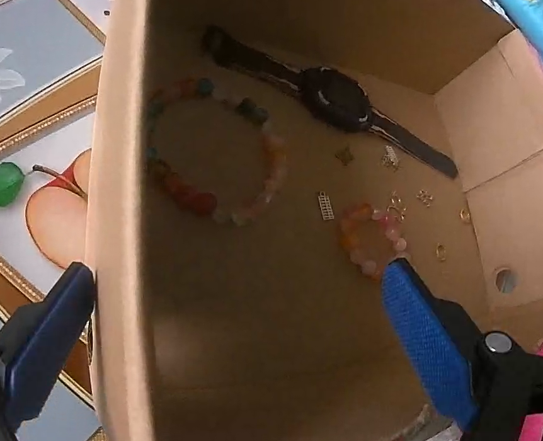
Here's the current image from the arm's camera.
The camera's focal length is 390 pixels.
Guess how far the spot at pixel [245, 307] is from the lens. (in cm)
18.6 cm
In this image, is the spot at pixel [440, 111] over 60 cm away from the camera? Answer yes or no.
No
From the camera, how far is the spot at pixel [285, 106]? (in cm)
23.9 cm
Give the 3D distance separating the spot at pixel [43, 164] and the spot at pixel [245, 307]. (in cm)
12.0 cm
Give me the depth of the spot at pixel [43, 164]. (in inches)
6.2 in
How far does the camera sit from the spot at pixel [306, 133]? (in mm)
240 mm
